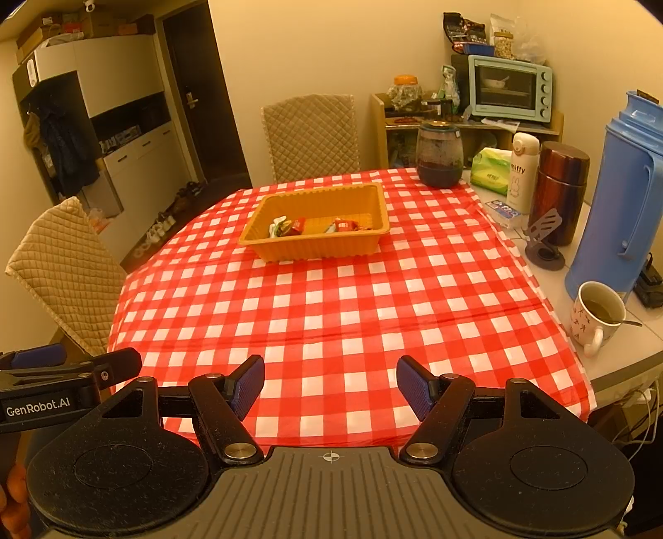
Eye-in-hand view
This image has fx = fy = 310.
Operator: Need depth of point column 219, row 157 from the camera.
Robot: 315 centimeters
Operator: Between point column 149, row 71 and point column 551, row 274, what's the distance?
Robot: 351 centimeters
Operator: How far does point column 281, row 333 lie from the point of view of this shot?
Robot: 46 centimeters
